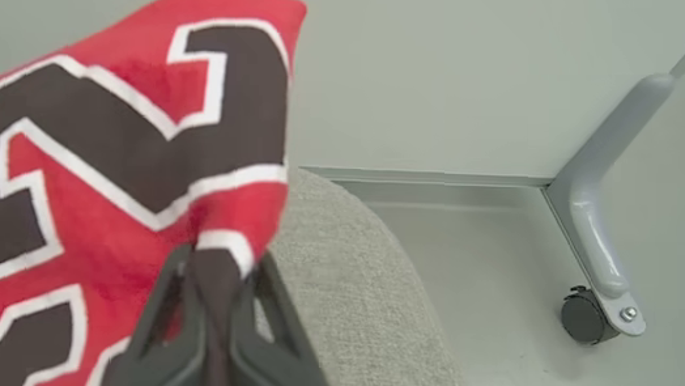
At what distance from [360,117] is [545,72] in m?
0.192

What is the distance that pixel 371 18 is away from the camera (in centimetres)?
60.2

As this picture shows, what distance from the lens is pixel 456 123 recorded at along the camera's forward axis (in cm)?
74.9

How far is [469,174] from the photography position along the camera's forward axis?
837mm

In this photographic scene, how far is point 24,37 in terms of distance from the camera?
506 millimetres

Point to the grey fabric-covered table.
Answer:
[390,288]

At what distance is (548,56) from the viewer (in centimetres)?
70.5

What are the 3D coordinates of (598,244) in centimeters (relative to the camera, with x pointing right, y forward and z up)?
(29.3, 84.3, -6.1)

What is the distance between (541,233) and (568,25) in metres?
0.308

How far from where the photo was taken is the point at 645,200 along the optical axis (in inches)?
38.19

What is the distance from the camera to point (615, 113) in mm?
827

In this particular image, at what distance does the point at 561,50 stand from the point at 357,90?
205mm

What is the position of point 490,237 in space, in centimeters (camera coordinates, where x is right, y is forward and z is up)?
(17.6, 85.5, -5.5)

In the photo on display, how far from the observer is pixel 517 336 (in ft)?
2.499

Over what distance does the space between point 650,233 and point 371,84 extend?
483 mm
